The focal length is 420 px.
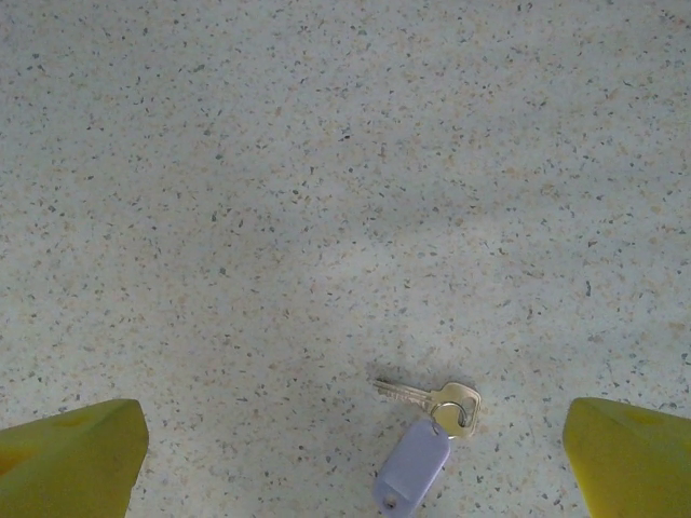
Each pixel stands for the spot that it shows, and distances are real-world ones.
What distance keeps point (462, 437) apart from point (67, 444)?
0.178 metres

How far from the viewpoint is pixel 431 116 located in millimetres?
240

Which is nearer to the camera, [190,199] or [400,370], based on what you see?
[400,370]

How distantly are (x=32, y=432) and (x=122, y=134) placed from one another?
220 mm

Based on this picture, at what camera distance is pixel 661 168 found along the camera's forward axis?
22.5 centimetres

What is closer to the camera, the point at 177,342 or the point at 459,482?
the point at 459,482

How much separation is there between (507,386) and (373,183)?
0.415 ft

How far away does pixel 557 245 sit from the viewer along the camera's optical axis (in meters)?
0.221

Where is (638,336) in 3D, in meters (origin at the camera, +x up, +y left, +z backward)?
(-0.036, -0.146, -0.209)

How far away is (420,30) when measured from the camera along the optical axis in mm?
252

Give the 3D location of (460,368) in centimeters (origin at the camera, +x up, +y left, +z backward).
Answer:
(-5.3, -5.7, -21.2)

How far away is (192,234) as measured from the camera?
235 mm

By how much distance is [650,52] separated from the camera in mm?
239

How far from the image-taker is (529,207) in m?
0.226

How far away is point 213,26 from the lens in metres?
0.262

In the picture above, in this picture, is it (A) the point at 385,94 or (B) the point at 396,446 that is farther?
(A) the point at 385,94

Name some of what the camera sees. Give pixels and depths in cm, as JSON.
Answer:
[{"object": "lilac-tagged key", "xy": [428, 436], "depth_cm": 20.6}]

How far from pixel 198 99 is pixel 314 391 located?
0.183 metres
